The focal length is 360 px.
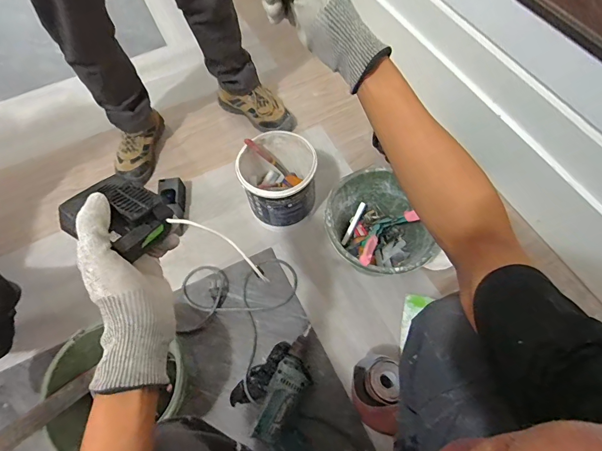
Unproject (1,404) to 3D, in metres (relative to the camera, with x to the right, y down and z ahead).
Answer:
(-0.684, 0.408, 0.816)

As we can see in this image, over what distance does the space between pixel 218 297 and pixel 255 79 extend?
0.641 m

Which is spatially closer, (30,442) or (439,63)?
(30,442)

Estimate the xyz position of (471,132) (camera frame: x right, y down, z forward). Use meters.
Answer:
(0.465, -0.255, 0.974)

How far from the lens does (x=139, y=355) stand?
30.8 cm

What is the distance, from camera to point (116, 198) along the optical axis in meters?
0.344

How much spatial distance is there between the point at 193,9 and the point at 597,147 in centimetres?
88.0

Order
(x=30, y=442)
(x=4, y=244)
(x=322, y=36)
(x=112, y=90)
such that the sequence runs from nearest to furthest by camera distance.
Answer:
(x=322, y=36) → (x=30, y=442) → (x=112, y=90) → (x=4, y=244)

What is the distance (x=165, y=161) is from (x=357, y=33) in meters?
0.885

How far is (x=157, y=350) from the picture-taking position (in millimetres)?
322

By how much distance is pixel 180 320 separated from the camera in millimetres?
877

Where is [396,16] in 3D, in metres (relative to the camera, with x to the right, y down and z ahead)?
(0.292, -0.638, 1.091)

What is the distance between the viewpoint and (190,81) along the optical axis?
1.267 metres

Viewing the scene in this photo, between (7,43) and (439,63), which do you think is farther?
(7,43)

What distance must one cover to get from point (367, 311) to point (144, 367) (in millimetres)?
639

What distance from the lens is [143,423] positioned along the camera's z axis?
31.3 cm

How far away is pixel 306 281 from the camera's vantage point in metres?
0.908

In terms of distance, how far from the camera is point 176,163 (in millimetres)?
1130

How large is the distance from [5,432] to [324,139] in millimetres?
978

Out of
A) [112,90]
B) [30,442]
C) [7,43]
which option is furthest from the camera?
[7,43]

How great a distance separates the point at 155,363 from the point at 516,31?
90.8 cm

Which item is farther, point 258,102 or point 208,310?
point 258,102

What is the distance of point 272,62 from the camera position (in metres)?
1.298
